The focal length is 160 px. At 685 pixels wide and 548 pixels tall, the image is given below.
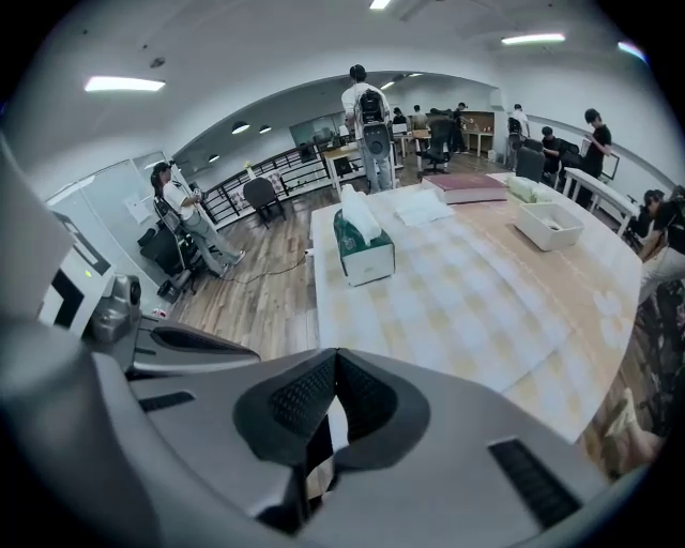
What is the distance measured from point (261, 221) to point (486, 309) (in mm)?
3349

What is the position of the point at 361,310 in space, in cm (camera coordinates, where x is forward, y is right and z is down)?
(25.7, 3.4, 6.6)

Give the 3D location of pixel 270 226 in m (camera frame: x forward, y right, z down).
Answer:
(2.568, -1.183, -0.746)

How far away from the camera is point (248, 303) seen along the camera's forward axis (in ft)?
4.654

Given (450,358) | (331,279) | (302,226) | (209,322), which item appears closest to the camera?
(450,358)

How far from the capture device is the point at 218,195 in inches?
129.58

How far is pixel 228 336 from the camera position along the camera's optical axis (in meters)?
1.193

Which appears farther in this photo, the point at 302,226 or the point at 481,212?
the point at 302,226

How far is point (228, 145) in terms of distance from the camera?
290.2 centimetres

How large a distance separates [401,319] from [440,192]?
422 mm

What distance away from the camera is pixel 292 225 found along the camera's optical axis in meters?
2.349

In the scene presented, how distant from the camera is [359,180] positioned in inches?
122.83

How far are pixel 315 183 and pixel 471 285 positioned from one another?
3.877 metres

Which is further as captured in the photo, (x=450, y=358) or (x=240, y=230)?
(x=240, y=230)

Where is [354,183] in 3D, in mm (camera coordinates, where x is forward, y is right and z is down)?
(3023, 292, -1747)

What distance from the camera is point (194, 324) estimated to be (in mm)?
1392

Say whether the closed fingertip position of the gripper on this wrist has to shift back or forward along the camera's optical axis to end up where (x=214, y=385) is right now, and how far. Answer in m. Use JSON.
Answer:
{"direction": "back", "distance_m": 0.061}

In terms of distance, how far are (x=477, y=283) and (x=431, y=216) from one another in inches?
9.11

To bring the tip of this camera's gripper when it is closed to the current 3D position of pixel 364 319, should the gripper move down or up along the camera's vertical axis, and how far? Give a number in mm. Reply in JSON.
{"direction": "down", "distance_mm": 24}

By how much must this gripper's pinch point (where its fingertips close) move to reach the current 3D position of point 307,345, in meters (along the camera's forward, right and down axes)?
(0.900, -0.208, 0.442)

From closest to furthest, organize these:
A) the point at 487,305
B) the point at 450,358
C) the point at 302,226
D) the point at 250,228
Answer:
the point at 450,358, the point at 487,305, the point at 302,226, the point at 250,228

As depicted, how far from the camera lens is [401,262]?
31.0 cm

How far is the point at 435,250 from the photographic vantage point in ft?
1.014

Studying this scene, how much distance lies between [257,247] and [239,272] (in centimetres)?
47.9

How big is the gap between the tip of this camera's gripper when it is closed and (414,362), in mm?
143

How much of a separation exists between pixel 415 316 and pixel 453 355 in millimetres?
77

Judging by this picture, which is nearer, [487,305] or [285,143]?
[487,305]
